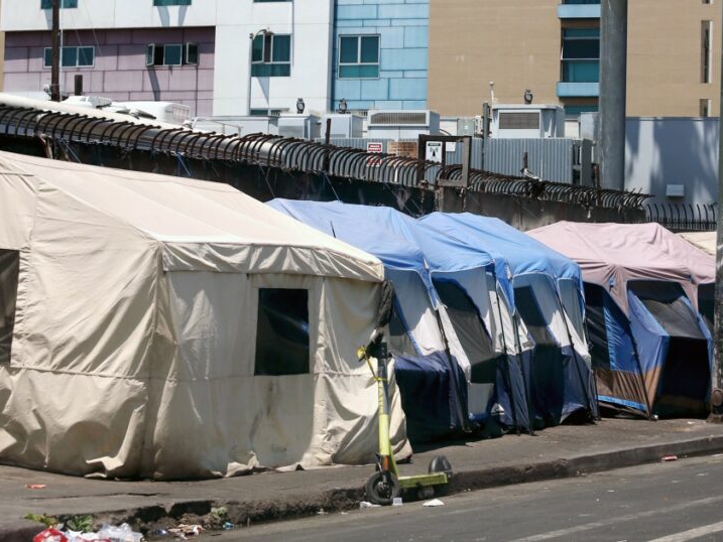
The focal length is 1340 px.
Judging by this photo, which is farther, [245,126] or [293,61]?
[293,61]

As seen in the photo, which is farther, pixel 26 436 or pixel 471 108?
pixel 471 108

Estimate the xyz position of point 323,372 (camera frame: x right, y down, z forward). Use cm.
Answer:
(-36, 96, 1263)

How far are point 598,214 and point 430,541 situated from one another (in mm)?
14503

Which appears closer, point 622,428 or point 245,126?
point 622,428

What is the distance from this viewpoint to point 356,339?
13005mm

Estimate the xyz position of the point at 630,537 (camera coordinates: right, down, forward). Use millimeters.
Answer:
(1878, 1862, 9260)

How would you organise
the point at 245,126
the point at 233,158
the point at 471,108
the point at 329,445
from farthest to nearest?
1. the point at 471,108
2. the point at 245,126
3. the point at 233,158
4. the point at 329,445

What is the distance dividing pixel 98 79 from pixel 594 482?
4254cm

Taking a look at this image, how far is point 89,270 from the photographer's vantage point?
1134 centimetres

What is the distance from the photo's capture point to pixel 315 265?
1246 centimetres

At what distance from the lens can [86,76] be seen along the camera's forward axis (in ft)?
174

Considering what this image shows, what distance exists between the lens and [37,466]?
11.4m

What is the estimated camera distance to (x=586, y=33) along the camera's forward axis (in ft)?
158

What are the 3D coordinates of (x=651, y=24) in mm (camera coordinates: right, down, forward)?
(10311, -8759, 47091)

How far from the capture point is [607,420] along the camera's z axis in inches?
695

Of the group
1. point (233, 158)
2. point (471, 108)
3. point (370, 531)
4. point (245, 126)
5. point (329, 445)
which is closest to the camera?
point (370, 531)

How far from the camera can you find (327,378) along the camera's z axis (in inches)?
498

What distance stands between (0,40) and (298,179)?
42.0 metres

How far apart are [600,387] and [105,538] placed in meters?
10.3

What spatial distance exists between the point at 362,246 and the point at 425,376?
154cm

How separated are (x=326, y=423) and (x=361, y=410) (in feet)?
1.39

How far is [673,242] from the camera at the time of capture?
19115 millimetres
